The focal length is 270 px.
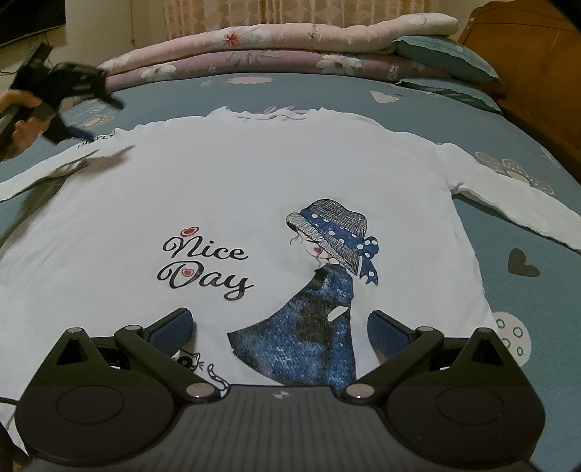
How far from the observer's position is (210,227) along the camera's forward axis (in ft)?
0.662

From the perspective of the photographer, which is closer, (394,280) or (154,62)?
(394,280)

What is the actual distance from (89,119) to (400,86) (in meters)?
0.981

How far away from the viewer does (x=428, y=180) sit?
24.1cm

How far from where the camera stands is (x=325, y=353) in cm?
13.1

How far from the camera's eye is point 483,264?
16.8 cm

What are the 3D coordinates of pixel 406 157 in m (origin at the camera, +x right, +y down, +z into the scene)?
(0.151, -0.109, 0.286)

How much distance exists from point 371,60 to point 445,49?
286 mm

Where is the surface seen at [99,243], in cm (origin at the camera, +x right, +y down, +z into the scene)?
(-15.3, -0.4, 19.1)

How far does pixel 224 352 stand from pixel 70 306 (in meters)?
0.122

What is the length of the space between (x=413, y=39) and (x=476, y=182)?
76.5 cm

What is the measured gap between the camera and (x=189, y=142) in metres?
0.333

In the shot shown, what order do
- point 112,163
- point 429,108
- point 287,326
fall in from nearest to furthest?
1. point 287,326
2. point 112,163
3. point 429,108

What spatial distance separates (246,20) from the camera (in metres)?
1.728

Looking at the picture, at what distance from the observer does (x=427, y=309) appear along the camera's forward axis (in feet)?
0.479

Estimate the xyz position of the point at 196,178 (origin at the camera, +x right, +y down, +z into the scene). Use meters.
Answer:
(-0.085, -0.071, 0.258)

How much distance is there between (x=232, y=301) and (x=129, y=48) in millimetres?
2822

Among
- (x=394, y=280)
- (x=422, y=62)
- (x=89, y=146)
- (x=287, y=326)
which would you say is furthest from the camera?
(x=422, y=62)

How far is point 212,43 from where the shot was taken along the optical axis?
82.4 cm

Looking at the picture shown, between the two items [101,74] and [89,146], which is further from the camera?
[89,146]

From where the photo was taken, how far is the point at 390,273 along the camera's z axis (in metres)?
0.168

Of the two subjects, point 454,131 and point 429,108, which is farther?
point 429,108

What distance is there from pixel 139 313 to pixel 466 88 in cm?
110.8
